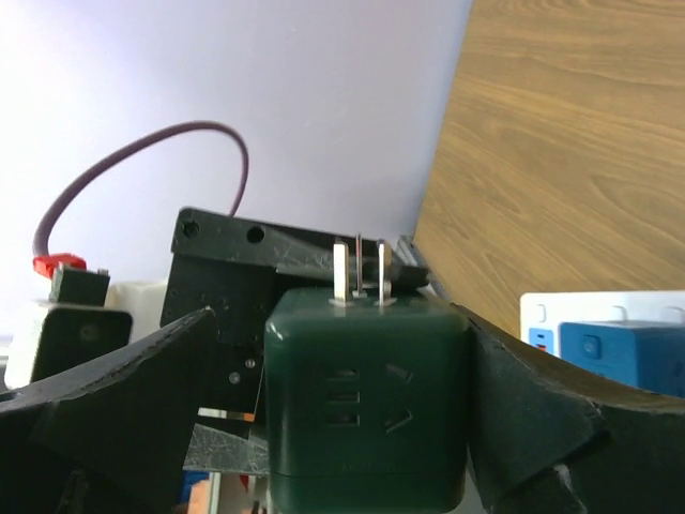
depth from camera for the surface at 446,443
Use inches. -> The surface at 446,443 sits about 4.3 in away.
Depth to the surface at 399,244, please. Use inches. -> 32.5 in from the camera.
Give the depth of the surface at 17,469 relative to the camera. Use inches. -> Looks like 2.4 in.
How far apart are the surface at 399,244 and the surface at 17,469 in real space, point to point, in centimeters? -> Straight line: 78.3 cm.
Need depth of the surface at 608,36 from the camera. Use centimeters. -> It's about 36.5 cm away.
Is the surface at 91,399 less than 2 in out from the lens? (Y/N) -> N
